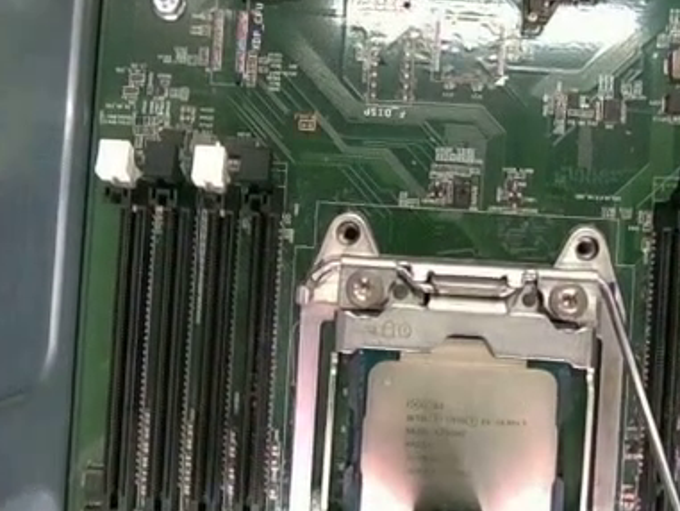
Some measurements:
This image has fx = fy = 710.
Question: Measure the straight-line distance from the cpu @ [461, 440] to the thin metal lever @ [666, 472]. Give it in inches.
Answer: 1.9 inches

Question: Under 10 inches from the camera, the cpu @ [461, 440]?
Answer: yep

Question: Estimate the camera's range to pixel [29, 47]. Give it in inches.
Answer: 5.9 inches

